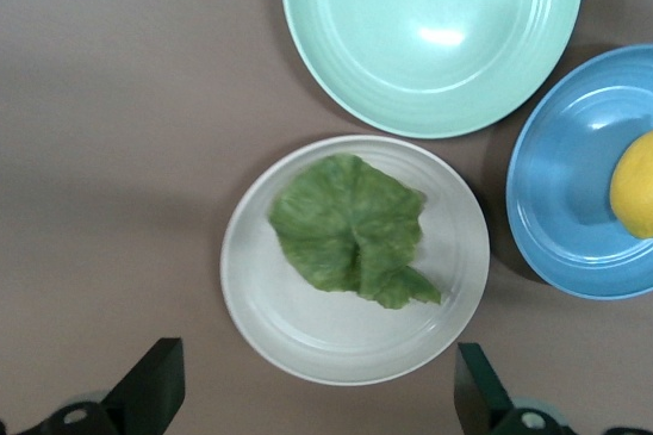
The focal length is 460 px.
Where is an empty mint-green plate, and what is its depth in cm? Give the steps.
Pixel: (430, 6)
Edges: (286, 19), (577, 19)
Apparent span = 577 − 286 = 291 px
Physical span ≈ 19.7 cm
Distance = focal length × physical span ÷ apparent span = 460 × 19.7 ÷ 291 = 31.1 cm
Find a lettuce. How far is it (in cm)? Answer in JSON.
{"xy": [353, 225], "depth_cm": 33.9}
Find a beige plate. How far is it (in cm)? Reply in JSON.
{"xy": [321, 333], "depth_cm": 36.7}
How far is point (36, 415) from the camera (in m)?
0.366
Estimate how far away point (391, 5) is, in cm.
31.4
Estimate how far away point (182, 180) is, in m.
0.334
